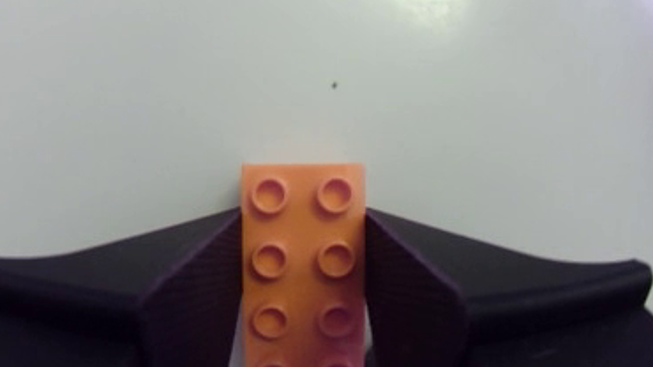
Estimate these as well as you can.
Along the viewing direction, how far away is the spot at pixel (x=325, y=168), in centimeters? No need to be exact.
Around 10 centimeters.

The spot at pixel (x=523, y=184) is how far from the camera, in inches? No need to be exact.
Its depth is about 5 inches.

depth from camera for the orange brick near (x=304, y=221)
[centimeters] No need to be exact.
It's about 10 centimeters away.

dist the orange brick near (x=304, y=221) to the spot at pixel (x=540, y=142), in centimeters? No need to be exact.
About 9 centimeters apart.

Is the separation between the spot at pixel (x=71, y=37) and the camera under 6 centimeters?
no

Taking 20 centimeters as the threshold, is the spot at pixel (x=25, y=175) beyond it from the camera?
no

